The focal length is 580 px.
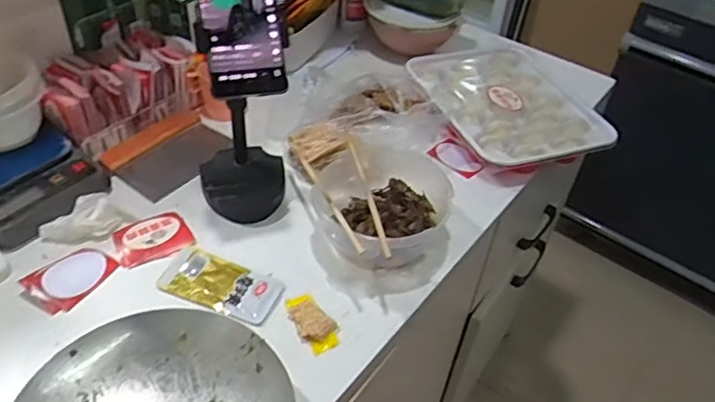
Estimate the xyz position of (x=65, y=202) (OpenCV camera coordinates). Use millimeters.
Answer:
(-336, 2, 672)

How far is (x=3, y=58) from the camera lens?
73.8 cm

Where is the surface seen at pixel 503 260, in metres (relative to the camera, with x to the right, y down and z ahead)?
(0.296, 0.120, 1.182)

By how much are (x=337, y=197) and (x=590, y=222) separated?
4.143 ft

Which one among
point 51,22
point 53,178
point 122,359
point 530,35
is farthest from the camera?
point 530,35

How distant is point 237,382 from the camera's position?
51.3cm

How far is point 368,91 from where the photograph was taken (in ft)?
2.767

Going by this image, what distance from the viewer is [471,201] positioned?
28.82 inches

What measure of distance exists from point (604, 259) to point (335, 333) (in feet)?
4.782

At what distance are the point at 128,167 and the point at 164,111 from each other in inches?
3.66

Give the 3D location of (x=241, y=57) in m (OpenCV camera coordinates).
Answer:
(-0.109, -0.135, 0.549)

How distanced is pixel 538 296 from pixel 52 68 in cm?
140.5

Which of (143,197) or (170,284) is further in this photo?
(143,197)

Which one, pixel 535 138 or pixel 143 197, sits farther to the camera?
pixel 535 138

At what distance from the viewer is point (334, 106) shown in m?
0.763

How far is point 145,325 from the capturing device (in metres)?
0.536

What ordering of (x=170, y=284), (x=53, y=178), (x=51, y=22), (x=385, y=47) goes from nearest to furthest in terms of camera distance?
(x=170, y=284) → (x=53, y=178) → (x=51, y=22) → (x=385, y=47)

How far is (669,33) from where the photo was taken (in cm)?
136.2

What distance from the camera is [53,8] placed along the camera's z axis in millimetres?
748

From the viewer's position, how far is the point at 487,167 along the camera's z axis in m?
0.776

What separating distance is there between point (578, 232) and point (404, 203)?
130.0cm

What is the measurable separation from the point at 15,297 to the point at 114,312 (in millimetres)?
101

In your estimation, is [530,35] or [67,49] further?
[530,35]
